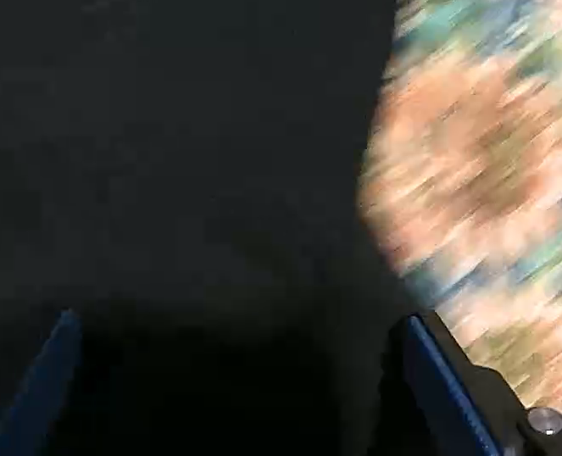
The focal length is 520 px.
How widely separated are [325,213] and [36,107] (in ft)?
0.302

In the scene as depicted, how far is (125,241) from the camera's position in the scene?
0.145 meters

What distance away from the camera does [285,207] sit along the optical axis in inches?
5.86

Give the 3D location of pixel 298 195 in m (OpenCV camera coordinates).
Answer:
(0.005, -0.009, 0.149)

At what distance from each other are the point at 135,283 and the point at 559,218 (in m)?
0.136

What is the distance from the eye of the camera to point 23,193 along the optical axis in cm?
14.2

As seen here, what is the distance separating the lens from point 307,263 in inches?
5.90

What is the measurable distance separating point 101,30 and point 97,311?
8.4 centimetres

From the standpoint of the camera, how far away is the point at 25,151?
0.465ft

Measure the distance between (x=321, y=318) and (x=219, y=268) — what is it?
0.108 feet

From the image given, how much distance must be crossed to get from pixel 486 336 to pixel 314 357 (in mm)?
56

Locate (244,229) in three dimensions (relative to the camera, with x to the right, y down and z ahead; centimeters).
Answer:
(-1.0, 0.0, 14.8)

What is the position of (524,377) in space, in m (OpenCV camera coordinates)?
(0.081, 0.051, 0.156)

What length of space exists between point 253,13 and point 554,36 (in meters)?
0.105

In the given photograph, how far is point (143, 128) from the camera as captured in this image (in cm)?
14.4

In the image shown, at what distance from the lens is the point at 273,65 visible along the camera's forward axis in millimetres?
147

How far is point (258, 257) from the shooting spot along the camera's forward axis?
148 millimetres

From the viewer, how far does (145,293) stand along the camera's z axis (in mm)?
146
